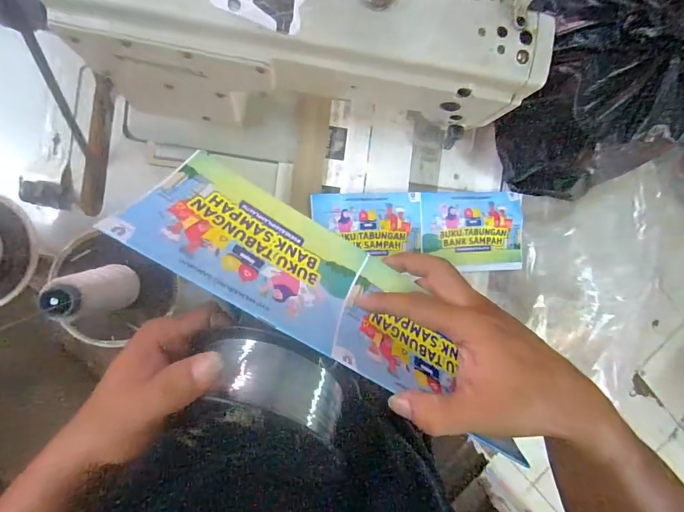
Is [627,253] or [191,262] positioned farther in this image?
[627,253]

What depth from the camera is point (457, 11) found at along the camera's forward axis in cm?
32.0

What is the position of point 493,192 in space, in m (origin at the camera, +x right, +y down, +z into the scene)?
(0.220, -0.092, 0.550)

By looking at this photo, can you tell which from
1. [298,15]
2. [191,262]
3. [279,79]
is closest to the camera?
[191,262]

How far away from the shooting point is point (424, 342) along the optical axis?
0.968ft

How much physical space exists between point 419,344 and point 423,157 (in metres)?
0.332

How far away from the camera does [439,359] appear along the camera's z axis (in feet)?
0.960

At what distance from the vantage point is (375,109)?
0.533m

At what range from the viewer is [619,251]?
22.47 inches

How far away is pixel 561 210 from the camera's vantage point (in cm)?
56.8

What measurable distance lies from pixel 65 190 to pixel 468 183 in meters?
0.536

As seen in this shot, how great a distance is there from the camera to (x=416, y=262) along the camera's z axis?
288 mm

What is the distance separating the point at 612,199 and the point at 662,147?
0.140 metres

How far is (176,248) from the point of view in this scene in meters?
0.230

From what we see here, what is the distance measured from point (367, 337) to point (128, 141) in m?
0.425

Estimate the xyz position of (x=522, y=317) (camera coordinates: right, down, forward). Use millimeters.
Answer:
(269, 91, 565)

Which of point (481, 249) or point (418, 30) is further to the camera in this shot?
point (481, 249)

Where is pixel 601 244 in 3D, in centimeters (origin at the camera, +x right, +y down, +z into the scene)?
(39.0, -1.7, 56.9)

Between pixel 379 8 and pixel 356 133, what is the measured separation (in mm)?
217

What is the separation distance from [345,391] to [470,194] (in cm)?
37.9

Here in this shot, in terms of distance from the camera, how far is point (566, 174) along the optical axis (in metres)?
0.483

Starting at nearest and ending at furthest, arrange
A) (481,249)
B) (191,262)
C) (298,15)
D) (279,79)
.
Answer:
(191,262) → (298,15) → (279,79) → (481,249)

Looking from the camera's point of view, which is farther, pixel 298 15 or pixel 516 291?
pixel 516 291
